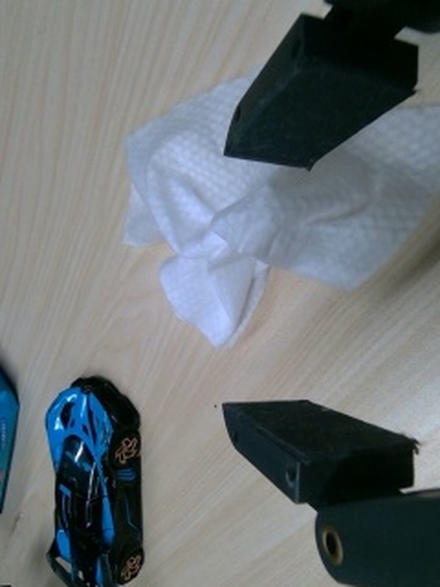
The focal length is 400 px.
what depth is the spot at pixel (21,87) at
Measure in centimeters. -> 25.5 cm
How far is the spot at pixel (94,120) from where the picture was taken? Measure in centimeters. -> 21.7 cm
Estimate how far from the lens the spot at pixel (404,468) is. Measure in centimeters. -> 6.8 cm
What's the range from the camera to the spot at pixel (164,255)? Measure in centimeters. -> 20.1 cm
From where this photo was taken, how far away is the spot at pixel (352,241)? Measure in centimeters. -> 12.8 cm
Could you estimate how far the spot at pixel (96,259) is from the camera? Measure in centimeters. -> 23.5 cm
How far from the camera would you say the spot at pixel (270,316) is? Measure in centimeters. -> 16.8 cm
